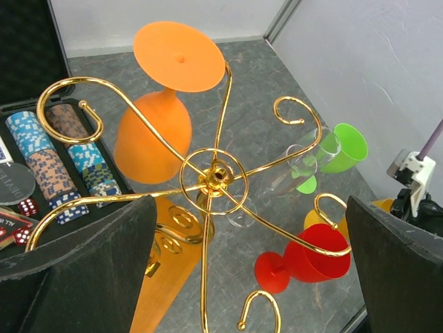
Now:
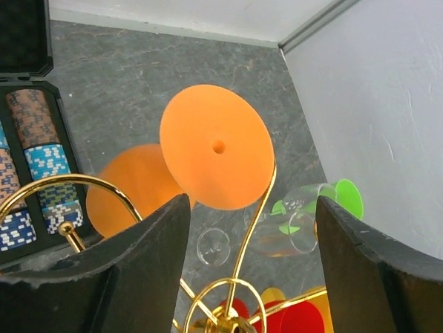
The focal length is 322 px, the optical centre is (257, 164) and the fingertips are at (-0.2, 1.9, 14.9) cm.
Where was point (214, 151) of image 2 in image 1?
[176, 61]
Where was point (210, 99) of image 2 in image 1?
[168, 32]
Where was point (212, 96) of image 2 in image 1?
[169, 29]
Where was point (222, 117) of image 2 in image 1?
[179, 42]
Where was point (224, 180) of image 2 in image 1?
[187, 78]
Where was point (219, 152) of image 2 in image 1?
[180, 62]
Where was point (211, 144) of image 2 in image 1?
[173, 58]
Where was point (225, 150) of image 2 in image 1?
[184, 60]
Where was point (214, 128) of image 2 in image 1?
[174, 49]
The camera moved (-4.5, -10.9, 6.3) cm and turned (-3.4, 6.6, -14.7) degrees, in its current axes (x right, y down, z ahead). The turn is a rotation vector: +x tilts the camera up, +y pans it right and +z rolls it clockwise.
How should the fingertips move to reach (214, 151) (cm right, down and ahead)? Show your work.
Match in image 1: (176, 61)
Lens distortion: small
With the camera's turn undone = (176, 61) rotated by (3.4, -6.6, 14.7) degrees = (167, 13)
Shift in y = 13 - 151 = -138 px
Pixels from centre = 13 - 164 = -151 px
Depth = (focal length * move down - pixels from centre * move ahead) / shift = (322 * (-10.9) - (-151) * 6.3) / (-138) = (-3509.8 - (-951.3)) / (-138) = -2558.5 / (-138) = 18.5 cm
Right of the camera = (x - centre x) * depth / focal length = (214 - 257) * 18.5 / 322 = -2.5 cm
Down from the camera = (y - centre y) * depth / focal length = (151 - 164) * 18.5 / 322 = -0.7 cm
From the fingertips = (right, down, depth) - fingertips = (-2.5, -0.7, 18.5) - (-0.2, 1.9, 14.9) = (-2.3, -2.6, 3.6) cm
Would the fingertips close on that exact spot? no
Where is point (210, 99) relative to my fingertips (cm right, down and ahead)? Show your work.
Match in image 1: (168, 32)
Lens distortion: small
With the camera's turn undone = (168, 32) rotated by (3.4, -6.6, 14.7) degrees = (166, -20)
Shift in y = -20 - 99 = -119 px
Pixels from centre = -20 - 164 = -184 px
Depth = (focal length * move down - pixels from centre * move ahead) / shift = (322 * (-10.9) - (-184) * 6.3) / (-119) = (-3509.8 - (-1159.2)) / (-119) = -2350.6 / (-119) = 19.8 cm
Right of the camera = (x - centre x) * depth / focal length = (210 - 257) * 19.8 / 322 = -2.9 cm
Down from the camera = (y - centre y) * depth / focal length = (99 - 164) * 19.8 / 322 = -4.0 cm
From the fingertips = (right, down, depth) - fingertips = (-2.9, -4.0, 19.8) - (-0.2, 1.9, 14.9) = (-2.7, -5.9, 4.9) cm
Would the fingertips close on that exact spot? no
